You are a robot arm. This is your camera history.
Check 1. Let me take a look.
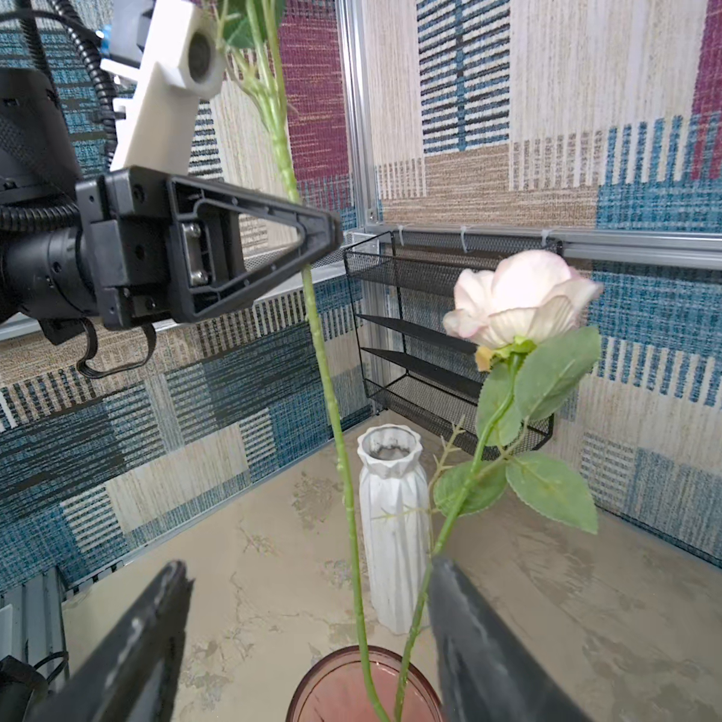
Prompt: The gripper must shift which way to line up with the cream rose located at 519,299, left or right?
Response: It's right for the cream rose located at 519,299.

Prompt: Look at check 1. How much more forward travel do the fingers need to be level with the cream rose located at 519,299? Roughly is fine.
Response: Roughly 170 millimetres.

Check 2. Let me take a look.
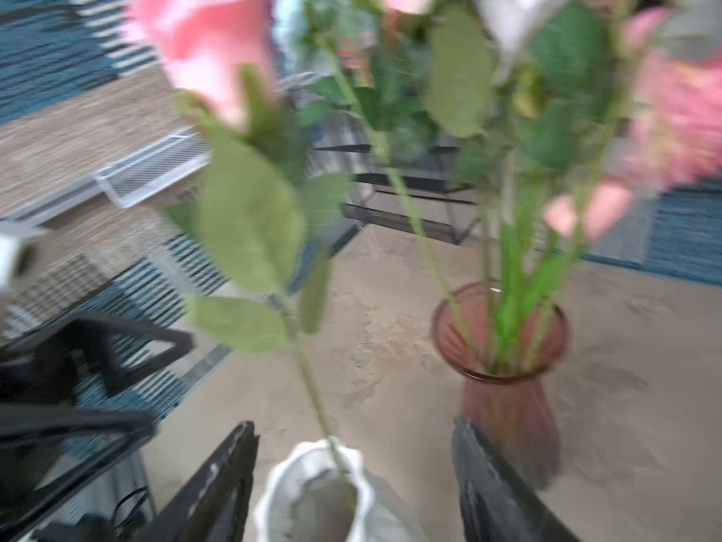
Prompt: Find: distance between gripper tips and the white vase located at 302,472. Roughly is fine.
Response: The gap is 133 millimetres.

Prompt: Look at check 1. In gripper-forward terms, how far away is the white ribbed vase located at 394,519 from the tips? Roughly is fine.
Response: Estimated 248 millimetres.

